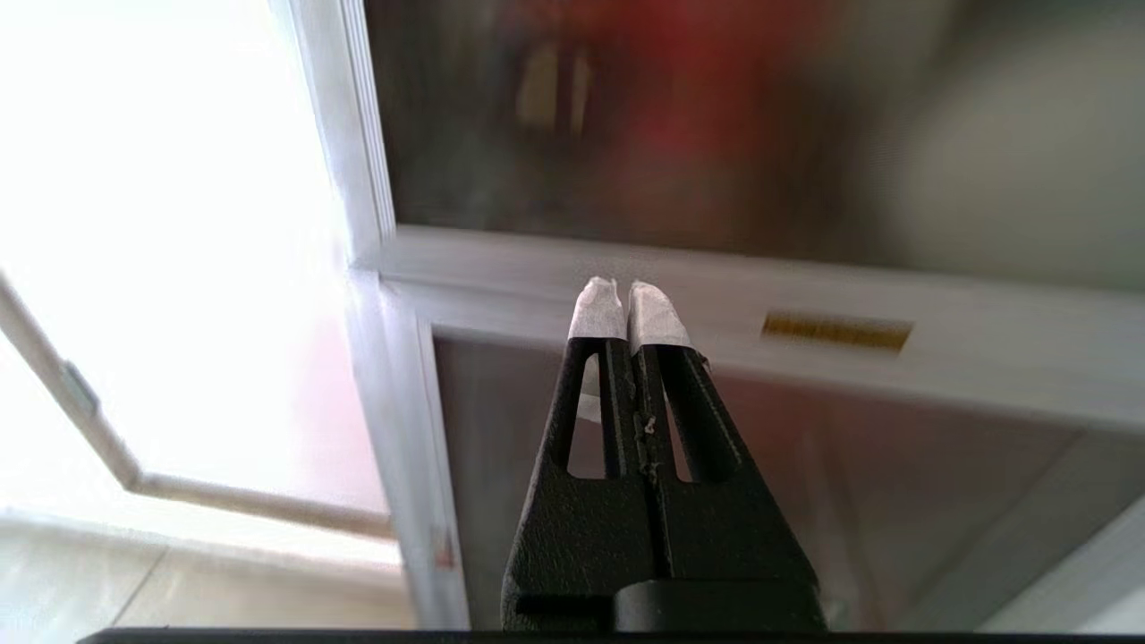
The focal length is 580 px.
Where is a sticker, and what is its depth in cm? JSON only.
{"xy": [880, 334], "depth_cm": 35.2}
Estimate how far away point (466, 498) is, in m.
0.55
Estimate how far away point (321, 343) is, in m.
0.77
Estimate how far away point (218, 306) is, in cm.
75.1
